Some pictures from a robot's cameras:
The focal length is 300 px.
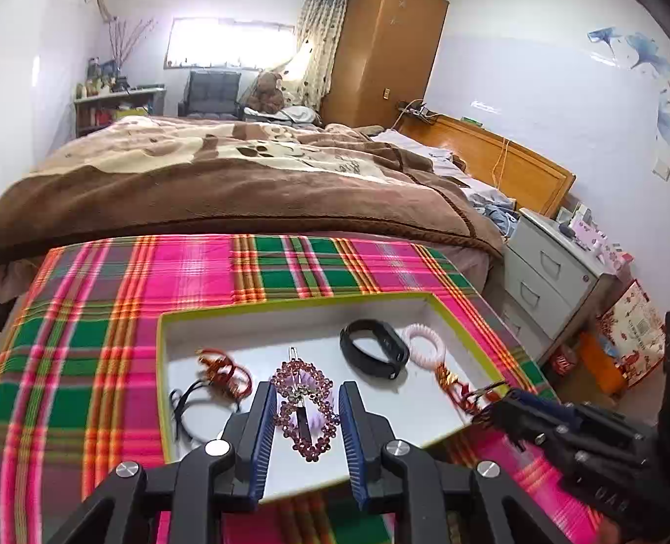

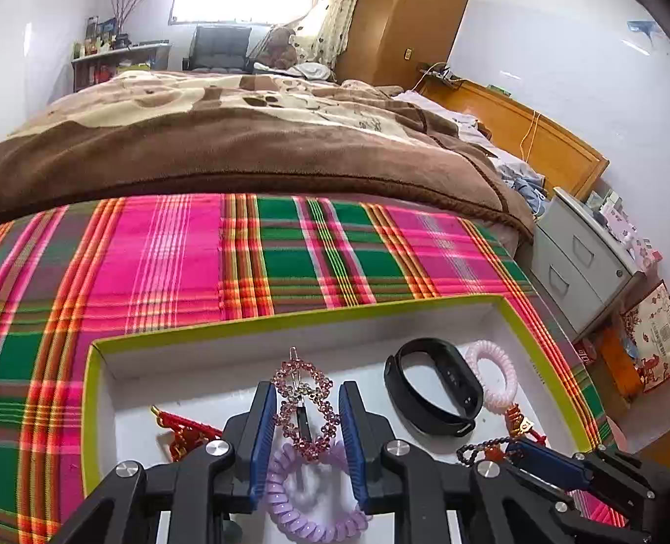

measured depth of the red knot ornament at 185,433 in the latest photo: 0.10m.
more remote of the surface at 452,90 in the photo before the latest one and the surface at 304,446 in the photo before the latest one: The surface at 452,90 in the photo before the latest one.
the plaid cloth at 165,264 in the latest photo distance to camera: 0.19m.
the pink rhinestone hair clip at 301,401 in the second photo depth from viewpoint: 0.12m.
